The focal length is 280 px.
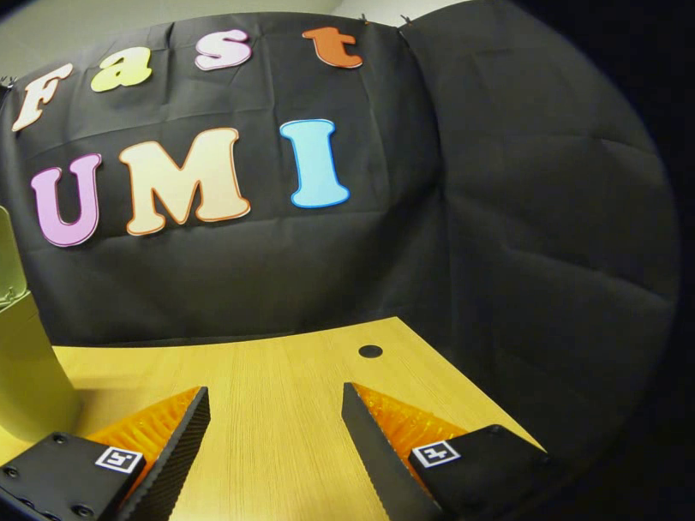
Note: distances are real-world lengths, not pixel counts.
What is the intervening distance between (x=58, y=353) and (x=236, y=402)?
65.4cm

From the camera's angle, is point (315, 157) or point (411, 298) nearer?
point (315, 157)

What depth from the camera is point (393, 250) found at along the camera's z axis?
2.884 feet

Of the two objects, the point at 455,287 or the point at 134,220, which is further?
the point at 455,287

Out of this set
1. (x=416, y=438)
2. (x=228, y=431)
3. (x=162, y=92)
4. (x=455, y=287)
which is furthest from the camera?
(x=455, y=287)

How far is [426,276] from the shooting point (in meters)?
0.928

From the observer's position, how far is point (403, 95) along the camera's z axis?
811 millimetres

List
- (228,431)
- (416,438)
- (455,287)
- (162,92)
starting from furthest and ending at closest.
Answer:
(455,287), (162,92), (228,431), (416,438)

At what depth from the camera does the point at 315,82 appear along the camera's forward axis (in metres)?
0.745

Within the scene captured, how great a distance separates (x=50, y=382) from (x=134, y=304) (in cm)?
45.3

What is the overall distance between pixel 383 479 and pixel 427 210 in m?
0.904

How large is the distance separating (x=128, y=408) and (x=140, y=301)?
0.417 metres

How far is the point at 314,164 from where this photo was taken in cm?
76.6

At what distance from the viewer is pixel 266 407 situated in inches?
16.21

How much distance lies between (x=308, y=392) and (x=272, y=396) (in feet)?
0.227

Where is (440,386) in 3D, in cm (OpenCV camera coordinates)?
(19.3, 25.6, 46.9)

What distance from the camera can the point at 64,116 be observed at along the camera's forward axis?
0.458 meters

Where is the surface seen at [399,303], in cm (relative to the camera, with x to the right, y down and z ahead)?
(17.7, 15.4, 91.6)

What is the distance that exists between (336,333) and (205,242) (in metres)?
0.451

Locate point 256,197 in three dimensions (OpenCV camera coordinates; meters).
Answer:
(-0.237, -0.200, 0.727)

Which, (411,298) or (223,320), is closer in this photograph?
(223,320)

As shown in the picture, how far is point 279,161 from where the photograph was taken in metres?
0.736

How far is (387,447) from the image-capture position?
8.2cm
